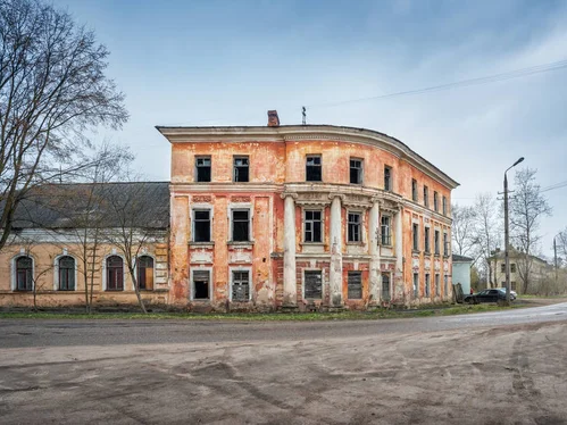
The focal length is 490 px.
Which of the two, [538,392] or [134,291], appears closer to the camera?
[538,392]

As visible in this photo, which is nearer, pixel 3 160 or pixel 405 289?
pixel 3 160

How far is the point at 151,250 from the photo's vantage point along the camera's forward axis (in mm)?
28336

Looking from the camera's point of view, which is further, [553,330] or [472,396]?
[553,330]

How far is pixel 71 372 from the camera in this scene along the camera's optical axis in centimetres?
847

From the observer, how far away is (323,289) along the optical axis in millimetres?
26442

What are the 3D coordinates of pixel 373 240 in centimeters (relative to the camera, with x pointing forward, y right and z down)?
(2770, 512, 158)

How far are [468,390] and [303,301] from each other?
19.6 m

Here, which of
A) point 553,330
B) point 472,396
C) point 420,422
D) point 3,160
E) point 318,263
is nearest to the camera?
point 420,422

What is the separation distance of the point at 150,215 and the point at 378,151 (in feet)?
46.4

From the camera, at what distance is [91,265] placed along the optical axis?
95.1ft

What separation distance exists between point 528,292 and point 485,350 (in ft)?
183

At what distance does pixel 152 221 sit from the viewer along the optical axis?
28.9 m

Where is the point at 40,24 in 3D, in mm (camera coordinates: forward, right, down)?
(22320, -10890, -8434)

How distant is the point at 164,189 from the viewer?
110 ft

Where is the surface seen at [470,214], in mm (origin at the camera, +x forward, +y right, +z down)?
(61814, 23994, 214)

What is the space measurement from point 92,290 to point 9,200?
7.67 meters

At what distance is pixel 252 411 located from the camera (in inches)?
236

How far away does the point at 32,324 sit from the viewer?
17.5 m

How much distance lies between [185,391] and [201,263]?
20186 mm

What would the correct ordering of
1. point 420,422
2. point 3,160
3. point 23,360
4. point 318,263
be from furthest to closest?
point 318,263
point 3,160
point 23,360
point 420,422

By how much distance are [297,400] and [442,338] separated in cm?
748

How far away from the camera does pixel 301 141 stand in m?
27.0
